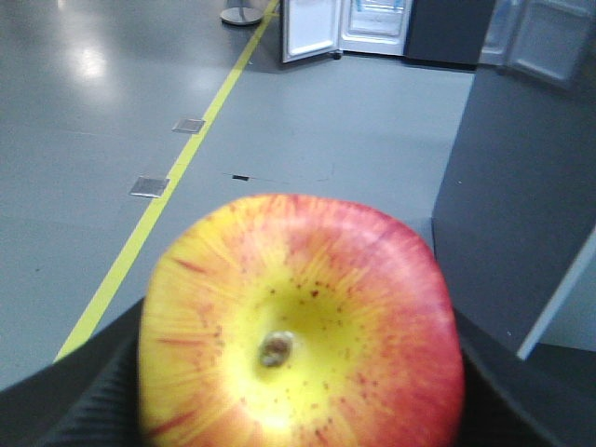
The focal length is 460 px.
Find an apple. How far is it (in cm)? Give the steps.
Location: (299, 325)
Edges: (142, 320), (453, 320)
Span in pixels = 453 - 142 = 311 px
Real span ≈ 6.0 cm
Depth = focal length * real span / span in pixels = 460 * 6.0 / 311 = 8.9 cm
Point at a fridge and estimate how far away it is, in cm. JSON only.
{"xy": [318, 27], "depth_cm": 248.1}
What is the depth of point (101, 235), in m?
1.542
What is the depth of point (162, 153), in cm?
190.8
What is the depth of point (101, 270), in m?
1.425
